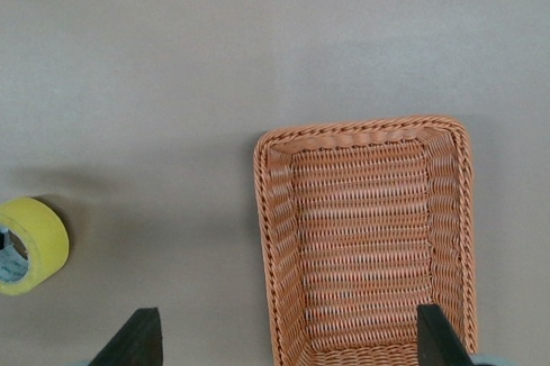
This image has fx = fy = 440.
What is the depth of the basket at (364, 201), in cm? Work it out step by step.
Real span ≈ 24.3 cm
Opposite edges: (265, 268), (472, 251)
Span in pixels = sqrt((472 - 265)^2 + (268 - 251)^2) = 208 px
Distance from the camera = focal length * real span / span in pixels = 440 * 24.3 / 208 = 51.4 cm
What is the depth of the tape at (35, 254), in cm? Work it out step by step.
Real span ≈ 10.4 cm
Opposite edges: (2, 205), (35, 285)
Span in pixels = sqrt((35 - 2)^2 + (285 - 205)^2) = 87 px
Distance from the camera = focal length * real span / span in pixels = 440 * 10.4 / 87 = 52.6 cm
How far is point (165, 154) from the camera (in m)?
0.556
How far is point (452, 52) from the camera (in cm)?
52.6
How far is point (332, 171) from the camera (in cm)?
54.8
